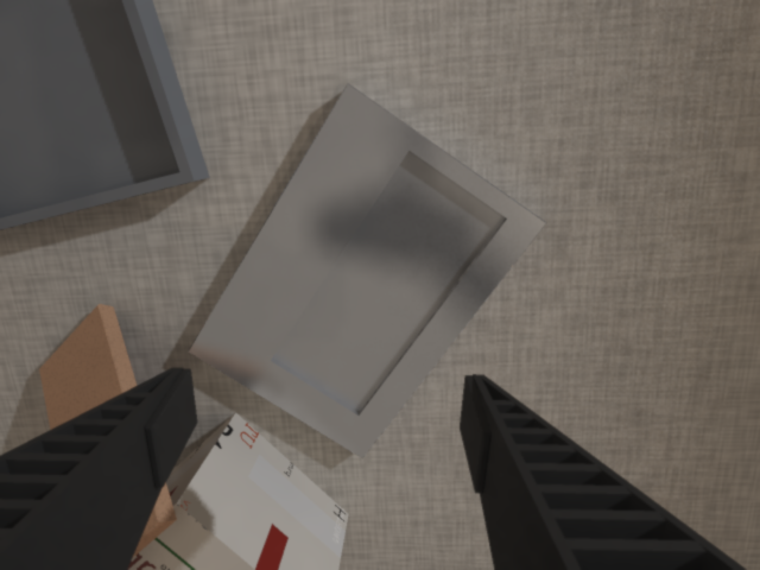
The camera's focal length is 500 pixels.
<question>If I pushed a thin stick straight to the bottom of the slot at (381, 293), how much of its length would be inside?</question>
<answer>4 mm.</answer>
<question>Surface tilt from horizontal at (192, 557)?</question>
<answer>0°.</answer>
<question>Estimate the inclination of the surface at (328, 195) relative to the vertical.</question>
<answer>90°.</answer>
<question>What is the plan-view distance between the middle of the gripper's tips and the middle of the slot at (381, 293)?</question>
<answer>8 mm.</answer>
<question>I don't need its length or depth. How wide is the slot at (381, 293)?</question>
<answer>50 mm.</answer>
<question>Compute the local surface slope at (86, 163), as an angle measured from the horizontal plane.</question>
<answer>0°.</answer>
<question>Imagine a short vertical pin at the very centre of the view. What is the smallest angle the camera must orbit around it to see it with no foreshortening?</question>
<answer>73°.</answer>
